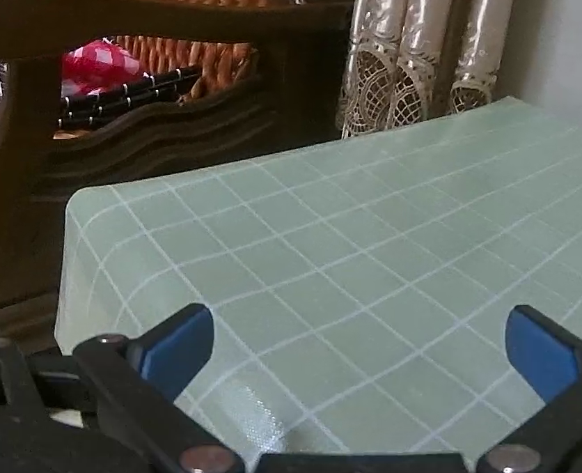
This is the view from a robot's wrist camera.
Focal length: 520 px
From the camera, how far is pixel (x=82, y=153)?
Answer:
0.595 metres.
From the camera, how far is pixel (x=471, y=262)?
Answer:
0.291 metres.
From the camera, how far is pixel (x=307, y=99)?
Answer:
0.726 metres.
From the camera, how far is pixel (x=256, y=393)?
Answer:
0.203 metres.
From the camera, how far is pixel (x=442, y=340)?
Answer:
0.236 metres.
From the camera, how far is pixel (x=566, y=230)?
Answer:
0.328 metres.
